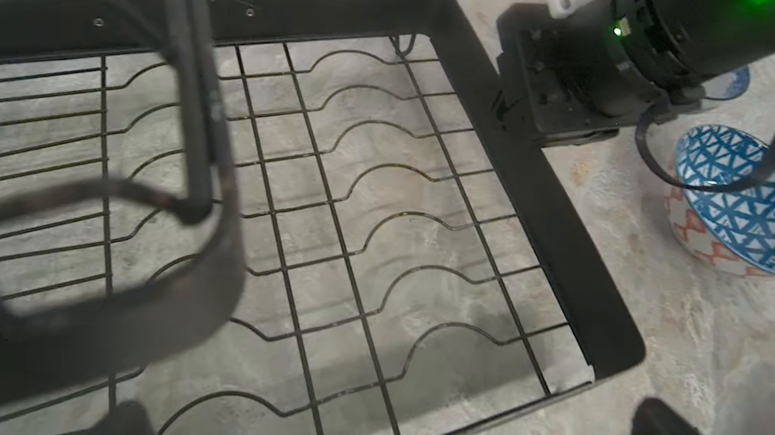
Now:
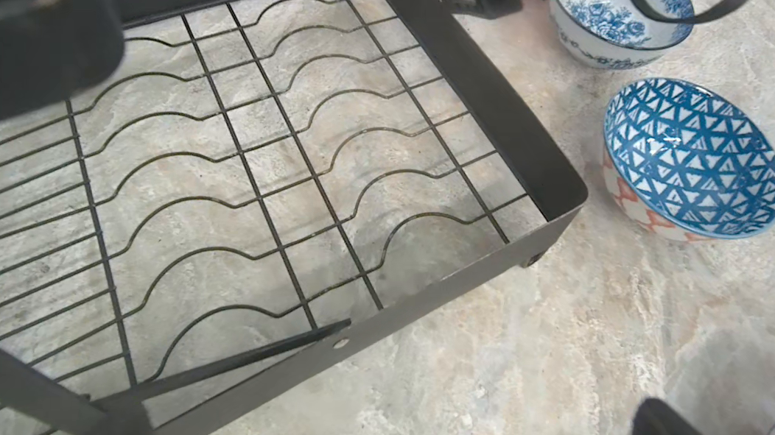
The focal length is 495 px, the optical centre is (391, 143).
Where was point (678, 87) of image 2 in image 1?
[737, 137]
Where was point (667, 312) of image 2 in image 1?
[716, 340]
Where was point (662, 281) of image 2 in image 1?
[711, 311]
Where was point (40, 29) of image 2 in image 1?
moved
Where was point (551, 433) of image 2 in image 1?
[615, 434]
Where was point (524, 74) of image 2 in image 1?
hidden
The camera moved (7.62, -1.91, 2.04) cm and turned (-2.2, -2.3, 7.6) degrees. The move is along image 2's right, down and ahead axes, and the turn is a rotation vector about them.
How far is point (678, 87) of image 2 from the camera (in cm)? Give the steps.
Match in image 1: (737, 137)
Lens distortion: small
Without the rotation = (737, 137) rotated by (2.2, 2.3, -7.6) degrees = (763, 69)
Shift in x = 763 - 678 = 85 px
Pixels from centre = 763 - 391 = 372 px
Depth = (focal length * move right - pixels from centre * move ahead) / shift = (495 * 7.62 - 372 * 2.04) / 85 = (3771.9 - 758.88) / 85 = 3013.02 / 85 = 35.4 cm
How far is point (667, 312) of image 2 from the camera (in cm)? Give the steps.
Match in image 1: (716, 340)
Lens distortion: small, but non-square pixels can throw off triangulation
Estimated depth ~ 31.9 cm
